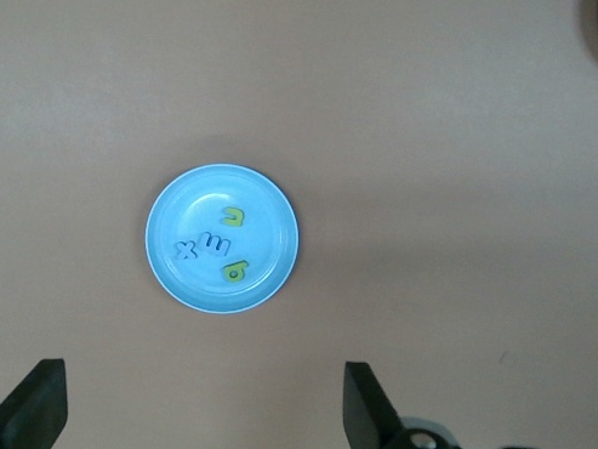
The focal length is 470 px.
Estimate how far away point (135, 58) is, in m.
0.61
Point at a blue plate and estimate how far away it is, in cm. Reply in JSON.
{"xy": [221, 240], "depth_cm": 63.7}
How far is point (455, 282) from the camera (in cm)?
65.3
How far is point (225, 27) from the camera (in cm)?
60.5
